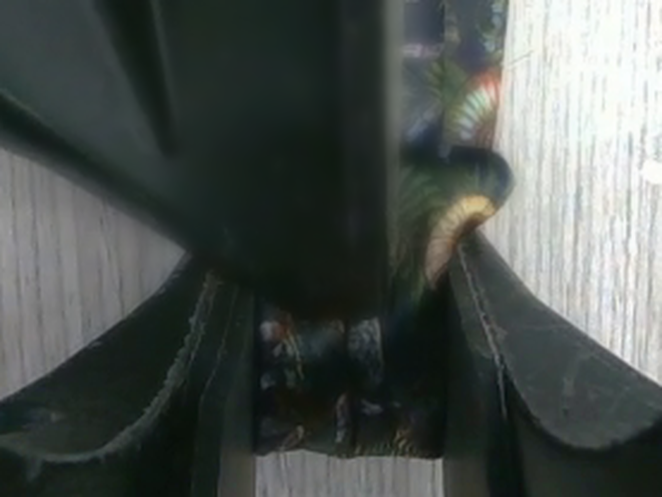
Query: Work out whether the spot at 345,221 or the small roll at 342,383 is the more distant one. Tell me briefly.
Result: I think the small roll at 342,383.
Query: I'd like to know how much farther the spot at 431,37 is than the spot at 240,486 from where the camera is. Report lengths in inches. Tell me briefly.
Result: That's about 1.5 inches.
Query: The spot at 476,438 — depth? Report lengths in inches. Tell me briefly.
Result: Its depth is about 3.2 inches.
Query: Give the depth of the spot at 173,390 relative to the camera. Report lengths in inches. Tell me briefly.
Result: The depth is 3.2 inches.
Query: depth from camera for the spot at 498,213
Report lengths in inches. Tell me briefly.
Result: The depth is 6.0 inches.
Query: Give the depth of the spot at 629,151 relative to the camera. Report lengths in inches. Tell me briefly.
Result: Depth: 5.9 inches.
